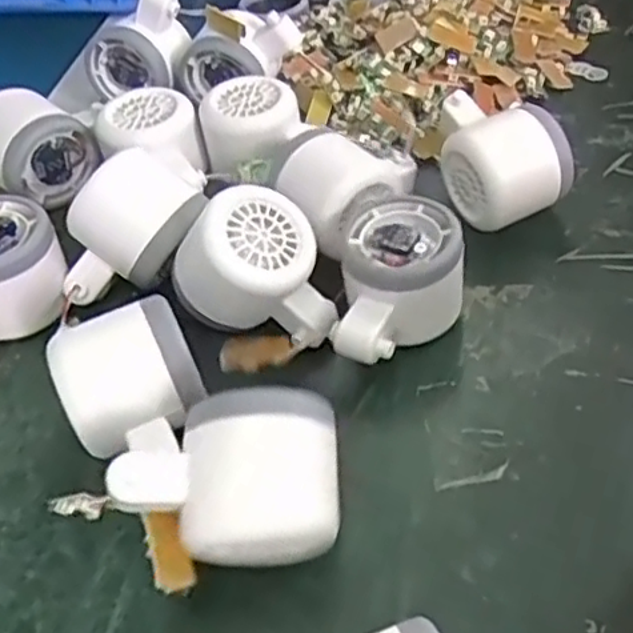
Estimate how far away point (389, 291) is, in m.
0.35
